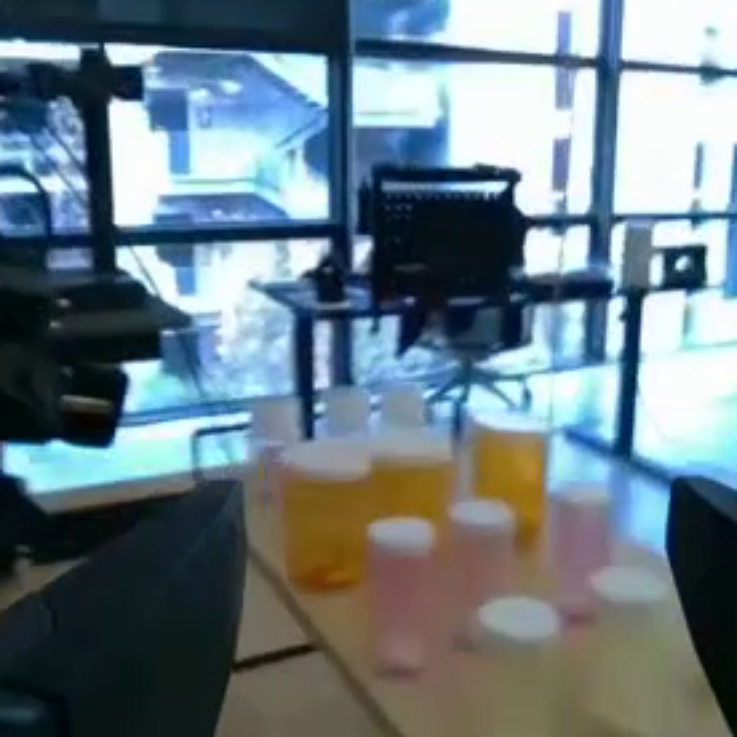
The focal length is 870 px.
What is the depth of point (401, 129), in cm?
402.7
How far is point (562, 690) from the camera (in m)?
0.351
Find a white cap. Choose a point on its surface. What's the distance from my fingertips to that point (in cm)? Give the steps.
Where the fingertips would meet: pixel (473, 516), depth ≈ 10.9 cm
White cap: pixel (516, 620), depth ≈ 28.4 cm
Ahead = object depth − fingertip depth = 28.4 − 10.9 = 17.5 cm
Right of the fingertips ≈ 3.1 cm
Down from the fingertips ≈ 6.4 cm
Straight-line distance = √(ahead² + right² + down²) = √(17.5² + 3.1² + 6.4²) = 18.9 cm
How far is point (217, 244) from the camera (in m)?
3.833
